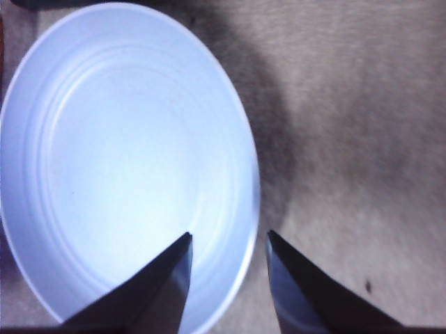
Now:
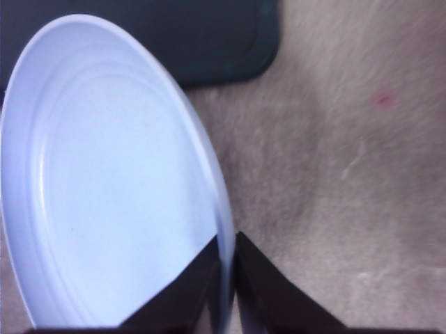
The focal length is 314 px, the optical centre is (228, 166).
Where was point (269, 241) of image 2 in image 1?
[353, 191]
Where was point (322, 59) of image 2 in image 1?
out of view
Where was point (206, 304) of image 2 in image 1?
on the gripper
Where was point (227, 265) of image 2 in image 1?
on the gripper
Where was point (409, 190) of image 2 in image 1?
out of view
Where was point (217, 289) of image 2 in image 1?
on the gripper
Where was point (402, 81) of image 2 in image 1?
out of view
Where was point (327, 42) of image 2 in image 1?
out of view
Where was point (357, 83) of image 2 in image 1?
out of view
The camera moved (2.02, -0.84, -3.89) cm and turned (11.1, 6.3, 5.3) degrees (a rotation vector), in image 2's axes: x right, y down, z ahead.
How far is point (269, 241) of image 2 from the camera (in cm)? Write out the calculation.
In image 1: (353, 191)
Lens distortion: small
Without the rotation = (353, 191) rotated by (-11.1, -6.3, -5.3) degrees = (322, 242)
Shift in x = 322 - 269 = 53 px
Pixels from centre = 322 - 228 = 94 px
Depth = (focal length * move right - pixels from centre * move ahead) / shift = (314 * 2.02 - 94 * (-3.89)) / 53 = (634.28 - (-365.66)) / 53 = 999.94 / 53 = 18.9 cm
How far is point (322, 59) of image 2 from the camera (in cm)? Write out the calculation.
In image 1: out of view, so can't triangulate
Estimated depth ≈ 18.9 cm
